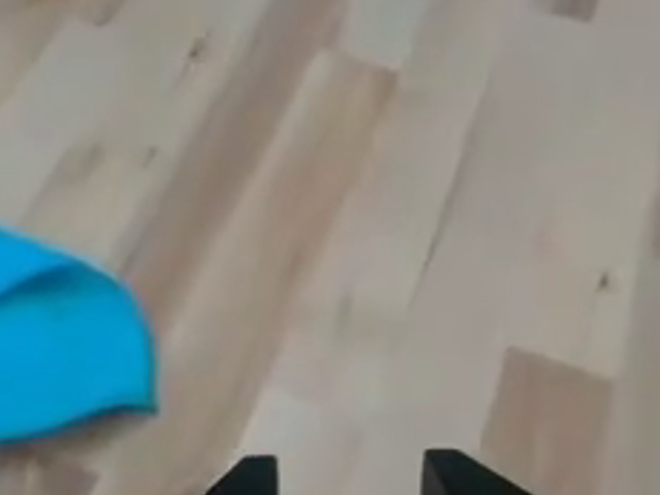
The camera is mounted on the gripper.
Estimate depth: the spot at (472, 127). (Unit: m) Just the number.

0.470

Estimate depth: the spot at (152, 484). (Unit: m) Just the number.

0.332

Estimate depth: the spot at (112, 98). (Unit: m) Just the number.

0.456

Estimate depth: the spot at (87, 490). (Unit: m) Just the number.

0.328

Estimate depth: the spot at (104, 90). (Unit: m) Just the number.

0.460

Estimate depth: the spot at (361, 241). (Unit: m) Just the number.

0.416

